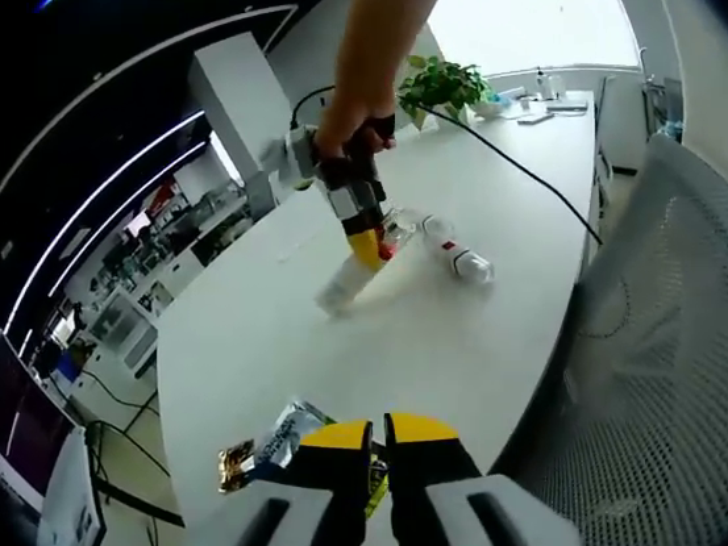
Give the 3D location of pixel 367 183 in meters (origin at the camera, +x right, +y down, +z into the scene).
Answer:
(0.004, -0.095, 0.284)

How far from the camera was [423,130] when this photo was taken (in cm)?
125.7

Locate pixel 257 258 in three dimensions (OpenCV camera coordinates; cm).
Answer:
(-30.9, -4.4, 76.3)

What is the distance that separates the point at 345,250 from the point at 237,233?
8.845ft

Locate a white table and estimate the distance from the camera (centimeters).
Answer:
(269, 326), 44.7 centimeters

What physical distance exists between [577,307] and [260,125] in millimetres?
3166

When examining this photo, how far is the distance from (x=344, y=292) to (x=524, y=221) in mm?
288

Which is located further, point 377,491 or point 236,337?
point 236,337

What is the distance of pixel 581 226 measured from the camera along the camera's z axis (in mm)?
300

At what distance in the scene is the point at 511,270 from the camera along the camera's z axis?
306mm

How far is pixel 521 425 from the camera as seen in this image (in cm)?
17.3

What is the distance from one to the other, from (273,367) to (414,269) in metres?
0.246

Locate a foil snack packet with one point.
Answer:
(266, 447)

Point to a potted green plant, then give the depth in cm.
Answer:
(444, 87), 88.3 cm

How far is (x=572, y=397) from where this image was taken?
0.538 ft

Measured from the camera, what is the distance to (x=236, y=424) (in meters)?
0.304

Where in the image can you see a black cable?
[532,175]

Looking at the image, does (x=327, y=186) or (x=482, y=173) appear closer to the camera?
(x=327, y=186)

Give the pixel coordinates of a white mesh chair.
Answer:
(683, 366)

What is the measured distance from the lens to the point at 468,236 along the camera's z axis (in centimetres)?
40.1

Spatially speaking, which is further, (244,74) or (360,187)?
(244,74)

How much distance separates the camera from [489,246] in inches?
14.15
